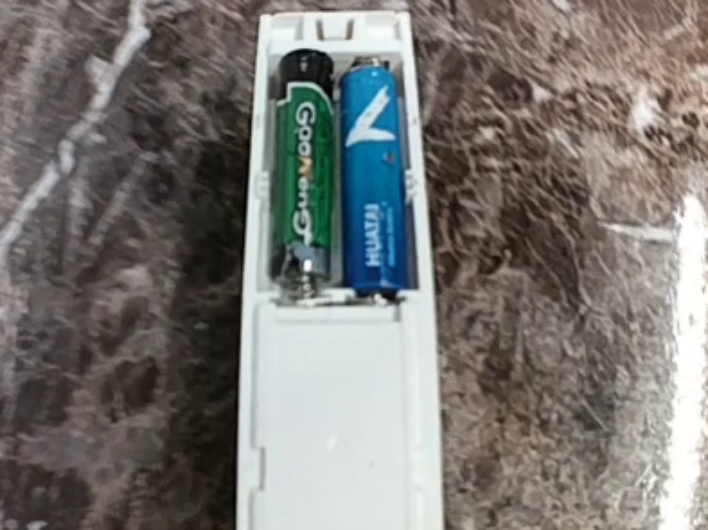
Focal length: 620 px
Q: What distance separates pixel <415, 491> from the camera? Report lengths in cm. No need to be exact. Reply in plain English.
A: In this image, the depth of pixel <415, 491> is roughly 8 centimetres.
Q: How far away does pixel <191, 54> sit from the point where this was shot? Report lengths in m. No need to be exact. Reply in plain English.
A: The camera sees pixel <191, 54> at a depth of 0.18 metres.
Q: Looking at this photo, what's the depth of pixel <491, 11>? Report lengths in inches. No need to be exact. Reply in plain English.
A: The camera sees pixel <491, 11> at a depth of 7 inches.
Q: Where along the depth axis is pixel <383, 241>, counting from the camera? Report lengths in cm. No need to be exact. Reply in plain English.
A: The distance from the camera to pixel <383, 241> is 9 centimetres.
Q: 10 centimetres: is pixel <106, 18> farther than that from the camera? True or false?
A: true
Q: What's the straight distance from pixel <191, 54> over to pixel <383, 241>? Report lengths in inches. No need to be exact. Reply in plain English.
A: The distance separating pixel <191, 54> and pixel <383, 241> is roughly 5 inches.
